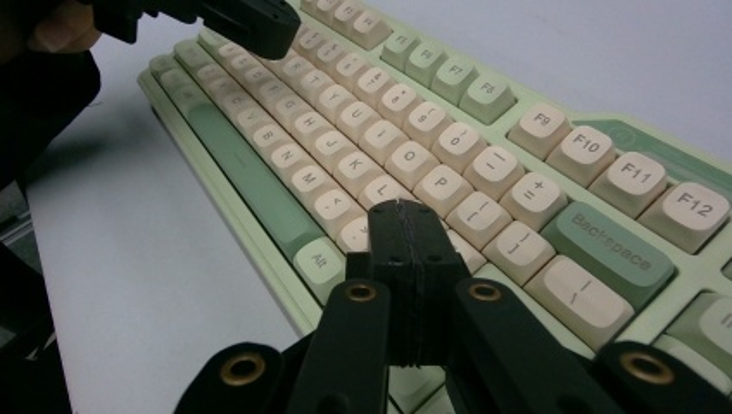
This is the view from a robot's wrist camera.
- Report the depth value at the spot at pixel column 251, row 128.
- Approximately 19.0 cm.
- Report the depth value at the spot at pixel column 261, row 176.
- Approximately 17.2 cm.
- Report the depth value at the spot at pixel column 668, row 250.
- Approximately 12.1 cm.
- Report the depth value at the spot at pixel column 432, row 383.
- Approximately 11.2 cm.
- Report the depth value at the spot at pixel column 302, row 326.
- Approximately 13.5 cm.
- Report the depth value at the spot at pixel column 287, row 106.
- Approximately 19.5 cm.
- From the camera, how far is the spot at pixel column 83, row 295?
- Approximately 18.7 cm.
